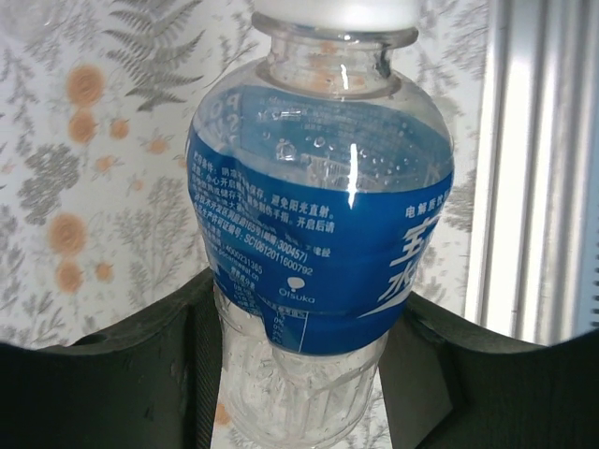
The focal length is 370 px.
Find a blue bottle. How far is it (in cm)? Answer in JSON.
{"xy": [318, 234], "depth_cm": 6.6}
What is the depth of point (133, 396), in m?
0.066
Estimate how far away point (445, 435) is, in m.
0.070
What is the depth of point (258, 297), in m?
0.083
